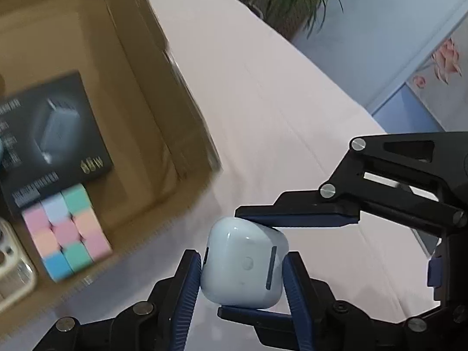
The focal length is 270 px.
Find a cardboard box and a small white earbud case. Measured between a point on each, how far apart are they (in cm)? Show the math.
Cardboard box: at (55, 4), depth ~ 20.9 cm
Small white earbud case: at (245, 253), depth ~ 12.0 cm
Gap in the image plane ~ 34.6 cm
Depth gap = 20.9 - 12.0 = 8.9 cm
Distance = sqrt(gap in the image plane**2 + depth gap**2) = sqrt(34.6**2 + 8.9**2) = 35.7 cm
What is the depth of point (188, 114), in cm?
24.4
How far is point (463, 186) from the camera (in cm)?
8.6
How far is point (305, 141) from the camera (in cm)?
40.6
